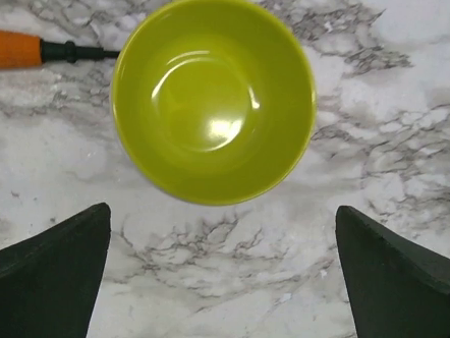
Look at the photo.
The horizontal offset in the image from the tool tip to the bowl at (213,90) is 1 cm left.
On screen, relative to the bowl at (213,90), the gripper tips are lower.
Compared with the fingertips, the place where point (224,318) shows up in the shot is lower.
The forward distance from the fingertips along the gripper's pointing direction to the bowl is 12 cm.
